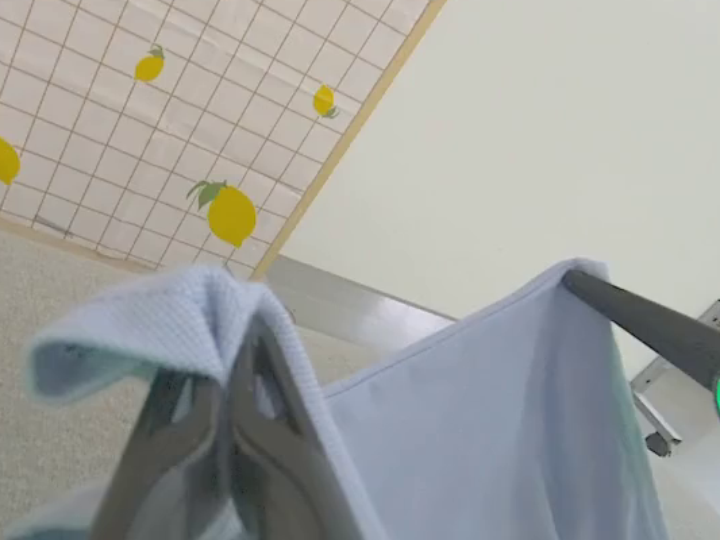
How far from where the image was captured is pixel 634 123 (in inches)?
54.30

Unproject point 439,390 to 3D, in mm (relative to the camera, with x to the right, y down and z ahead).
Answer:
(36, 57, 326)

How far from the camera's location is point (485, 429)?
0.338 m

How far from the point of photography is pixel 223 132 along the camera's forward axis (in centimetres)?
89.9

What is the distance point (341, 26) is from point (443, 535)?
70.8 centimetres

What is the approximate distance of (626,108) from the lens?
4.440 ft

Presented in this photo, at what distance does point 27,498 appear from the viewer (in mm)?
236

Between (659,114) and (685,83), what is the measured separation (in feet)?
0.212

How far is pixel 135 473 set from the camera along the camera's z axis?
0.069 m

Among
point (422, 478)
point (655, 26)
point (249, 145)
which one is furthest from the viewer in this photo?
point (655, 26)

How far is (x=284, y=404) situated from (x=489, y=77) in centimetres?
119.6

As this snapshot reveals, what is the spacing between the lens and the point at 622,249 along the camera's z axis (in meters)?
1.571

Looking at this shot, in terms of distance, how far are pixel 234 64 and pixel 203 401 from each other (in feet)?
2.727

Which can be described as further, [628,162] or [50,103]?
[628,162]

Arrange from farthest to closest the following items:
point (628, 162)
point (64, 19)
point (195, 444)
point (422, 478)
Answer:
1. point (628, 162)
2. point (64, 19)
3. point (422, 478)
4. point (195, 444)

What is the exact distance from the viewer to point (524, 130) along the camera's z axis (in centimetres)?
130.2

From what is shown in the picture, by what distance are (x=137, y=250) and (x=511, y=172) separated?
2.422 feet

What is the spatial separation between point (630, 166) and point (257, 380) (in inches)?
57.86

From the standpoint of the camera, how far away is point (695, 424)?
2297 mm

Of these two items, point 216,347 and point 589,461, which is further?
point 589,461

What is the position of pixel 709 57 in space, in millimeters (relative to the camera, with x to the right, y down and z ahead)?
(609, -379, 1347)

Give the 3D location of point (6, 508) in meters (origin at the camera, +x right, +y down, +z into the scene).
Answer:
(-0.134, 0.093, 0.227)

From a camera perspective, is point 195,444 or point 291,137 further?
point 291,137
